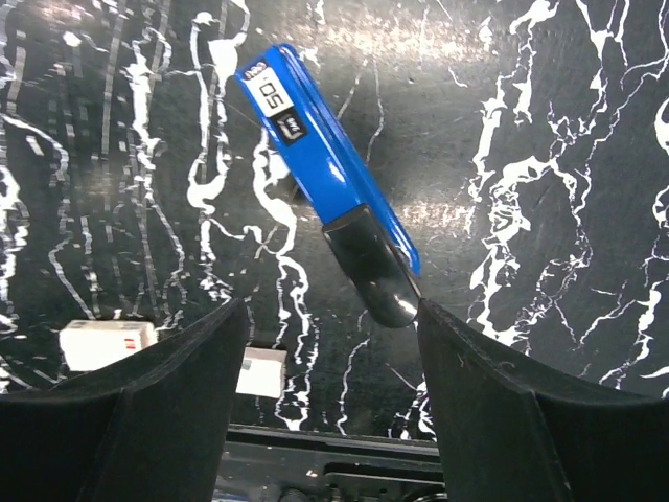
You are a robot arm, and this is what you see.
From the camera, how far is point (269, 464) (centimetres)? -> 33.2 cm
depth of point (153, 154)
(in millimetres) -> 234 mm
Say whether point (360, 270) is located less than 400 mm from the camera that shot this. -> yes
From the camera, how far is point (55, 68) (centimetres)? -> 21.8 cm
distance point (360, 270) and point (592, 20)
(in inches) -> 6.6 in
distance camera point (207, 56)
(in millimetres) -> 213 mm
